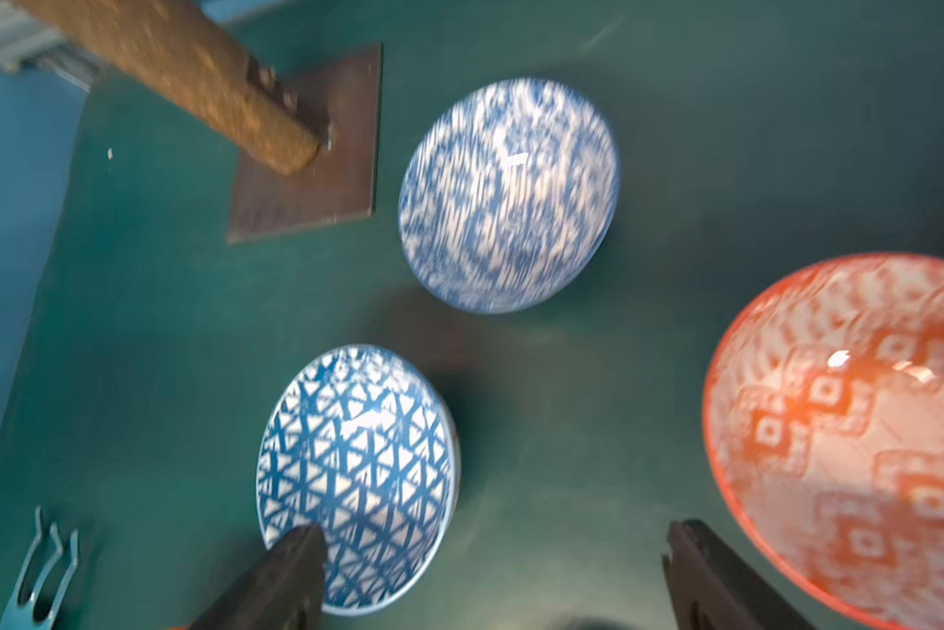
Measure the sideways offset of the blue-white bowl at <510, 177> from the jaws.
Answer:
Right: 0.4 inches.
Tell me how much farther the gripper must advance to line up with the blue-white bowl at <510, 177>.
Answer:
Approx. 8.7 inches.
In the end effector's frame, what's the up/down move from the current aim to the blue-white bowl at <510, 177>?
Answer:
Up: 1.4 inches.
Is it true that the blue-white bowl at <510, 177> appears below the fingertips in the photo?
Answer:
No.
